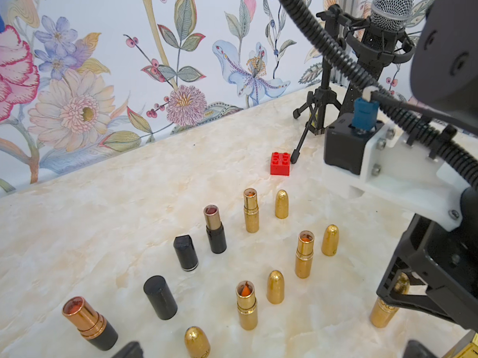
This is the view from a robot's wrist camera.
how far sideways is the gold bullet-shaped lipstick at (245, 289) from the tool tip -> Left by 1.0 in.
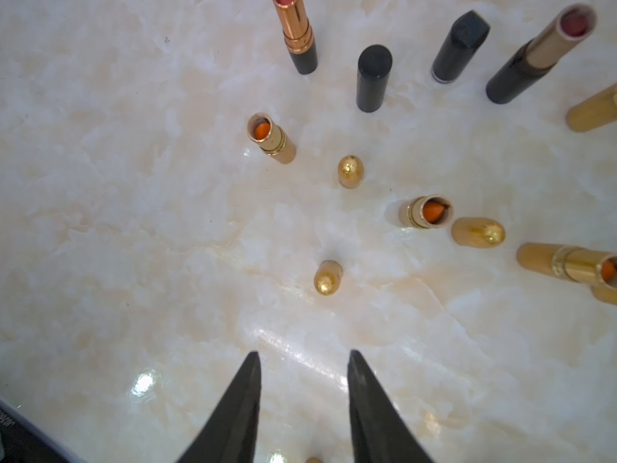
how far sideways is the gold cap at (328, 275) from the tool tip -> Right by 0.6 in.
